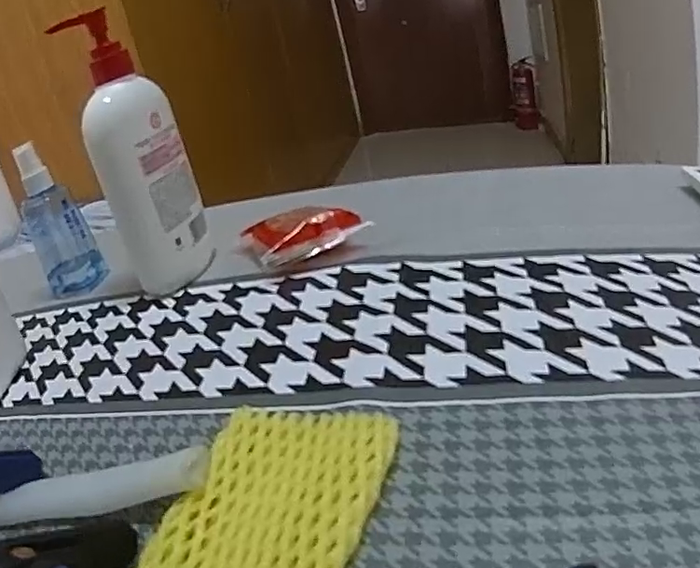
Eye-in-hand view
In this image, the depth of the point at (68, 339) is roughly 35.4 cm.
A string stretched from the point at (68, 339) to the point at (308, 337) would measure 18.0 cm.
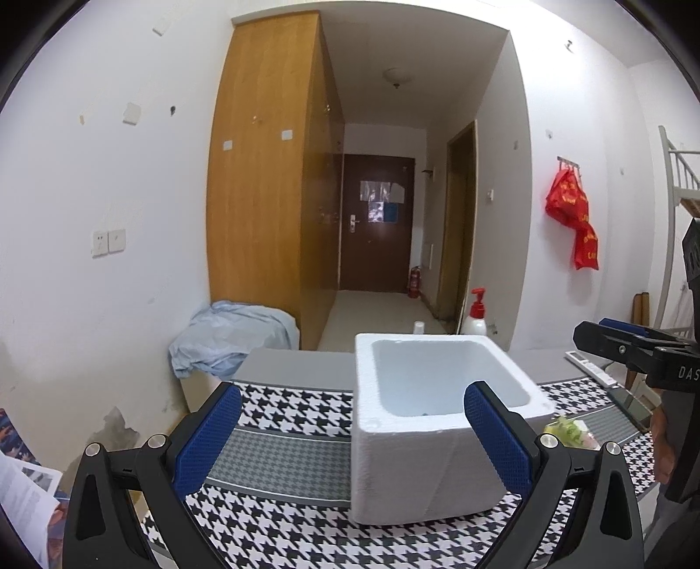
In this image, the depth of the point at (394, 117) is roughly 304.3 cm.
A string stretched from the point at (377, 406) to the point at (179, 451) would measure 16.2 cm.
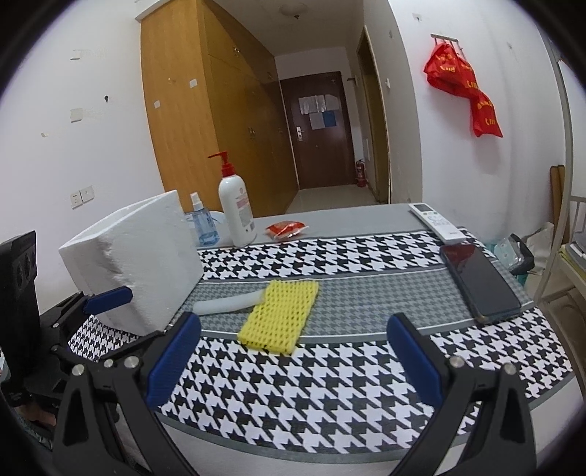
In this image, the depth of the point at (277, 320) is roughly 24.6 cm.
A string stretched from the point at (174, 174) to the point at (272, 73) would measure 255.8 cm.
